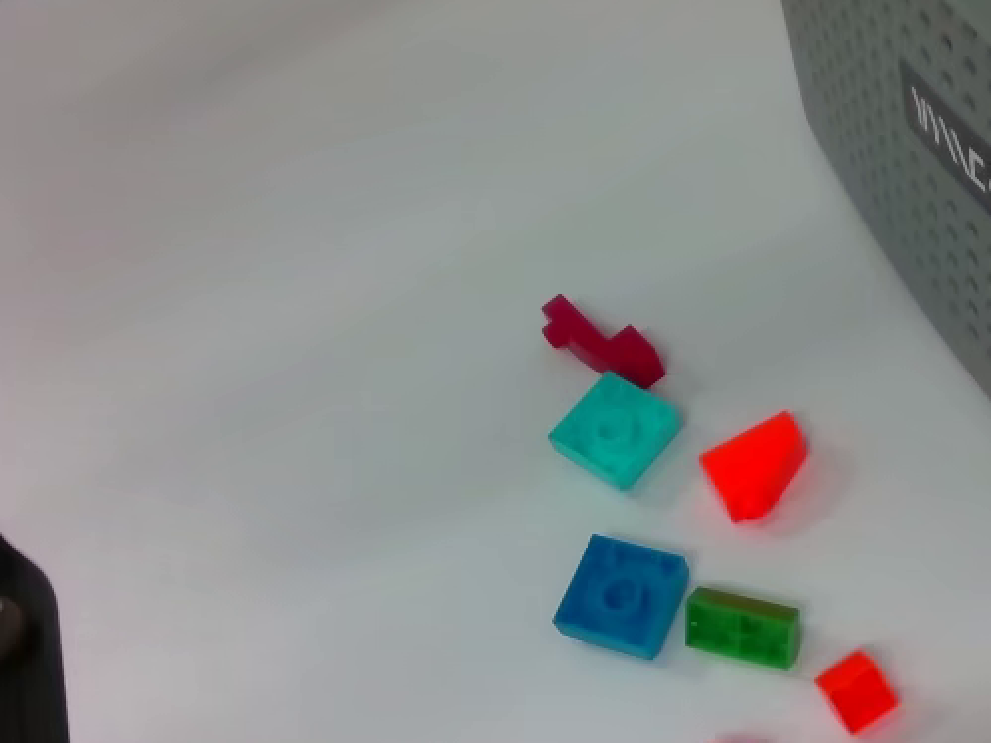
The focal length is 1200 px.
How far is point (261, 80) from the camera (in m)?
0.58
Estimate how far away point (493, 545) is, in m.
0.40
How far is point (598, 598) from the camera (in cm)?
36.1
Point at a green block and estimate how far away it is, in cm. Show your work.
Pixel: (727, 622)
Opposite edges: (688, 615), (798, 641)
Size in the image = √((798 - 688)² + (641 - 615)²) = 113 px
Real size ≈ 3.3 cm
Depth = focal length · real size / size in the image = 1200 · 3.3 / 113 = 35.0 cm
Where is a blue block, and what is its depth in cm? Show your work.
Pixel: (624, 593)
Opposite edges: (571, 580), (676, 611)
Size in the image = √((676 - 571)² + (611 - 580)²) = 109 px
Real size ≈ 3.4 cm
Depth = focal length · real size / size in the image = 1200 · 3.4 / 109 = 37.4 cm
